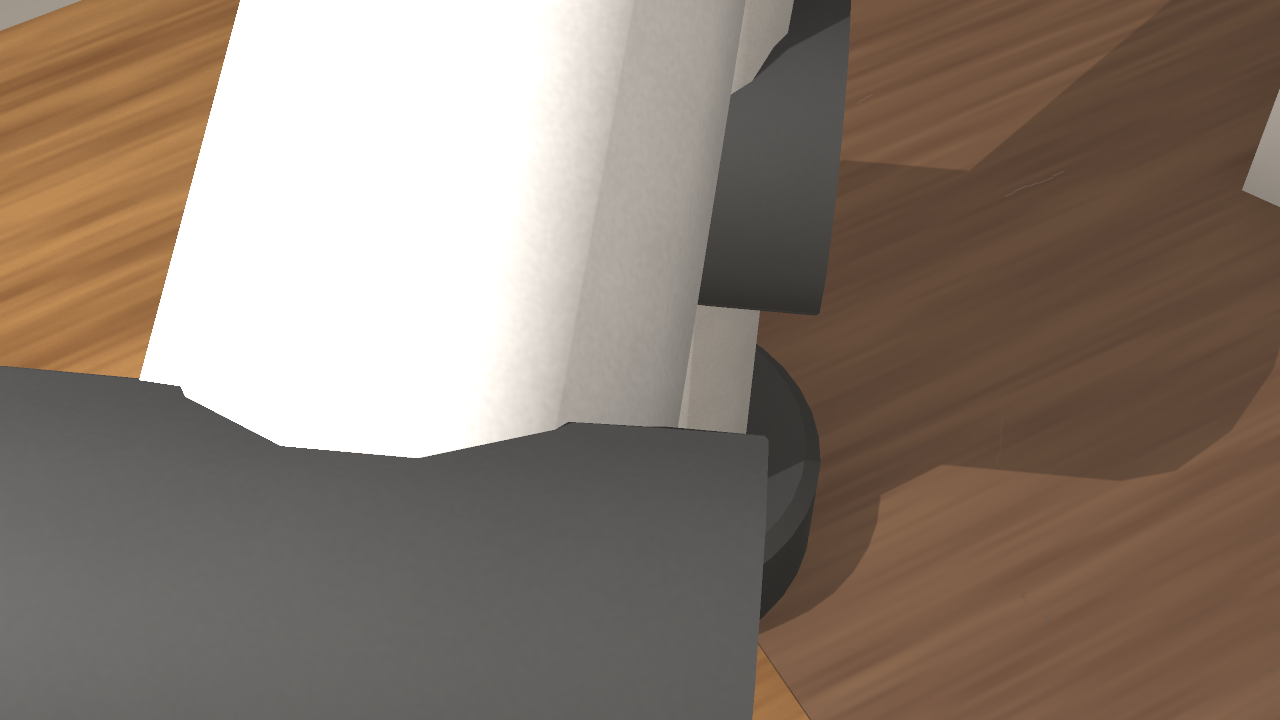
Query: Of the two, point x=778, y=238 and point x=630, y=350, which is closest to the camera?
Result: point x=630, y=350
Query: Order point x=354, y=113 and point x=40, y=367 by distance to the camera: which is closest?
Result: point x=354, y=113
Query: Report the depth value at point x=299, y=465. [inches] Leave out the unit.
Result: 6.9
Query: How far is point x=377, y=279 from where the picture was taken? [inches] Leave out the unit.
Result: 7.2
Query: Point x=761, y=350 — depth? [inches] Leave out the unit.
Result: 20.8
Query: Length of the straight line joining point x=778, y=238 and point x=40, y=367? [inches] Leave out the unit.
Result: 10.0
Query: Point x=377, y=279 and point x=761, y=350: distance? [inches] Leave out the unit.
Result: 13.8
